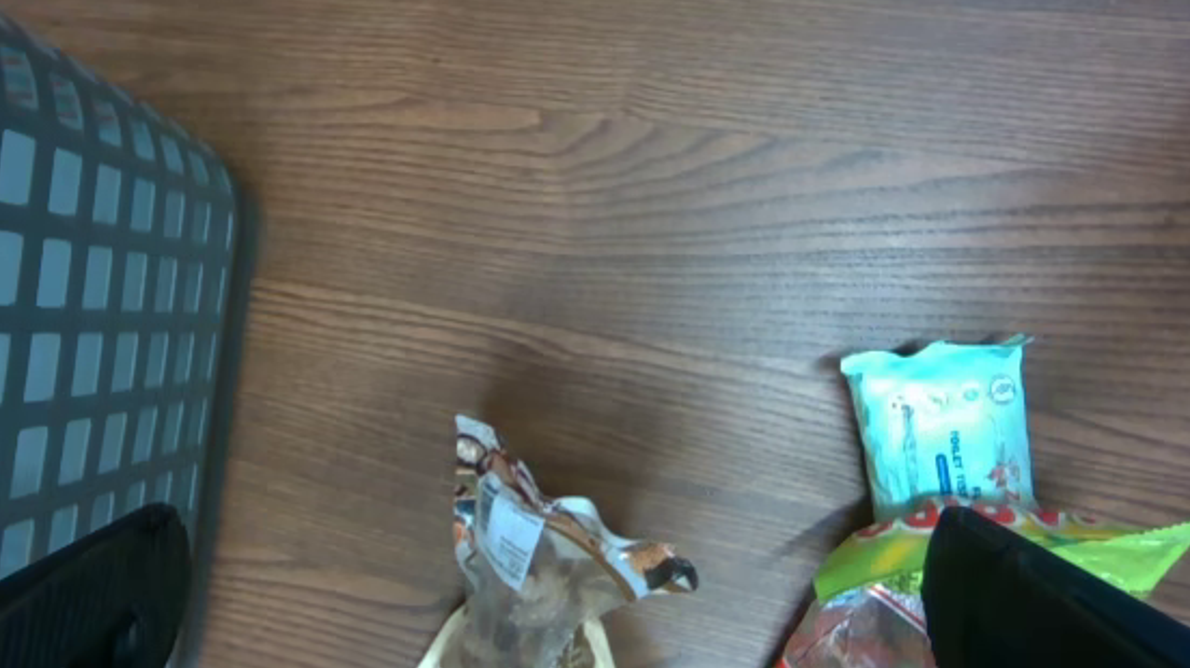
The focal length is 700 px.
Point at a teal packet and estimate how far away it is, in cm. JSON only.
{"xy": [938, 397], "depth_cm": 32.4}
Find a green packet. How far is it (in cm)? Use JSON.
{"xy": [1126, 554], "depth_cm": 26.5}
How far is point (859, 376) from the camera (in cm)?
33.3
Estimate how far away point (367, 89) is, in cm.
42.3
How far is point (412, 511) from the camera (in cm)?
40.4
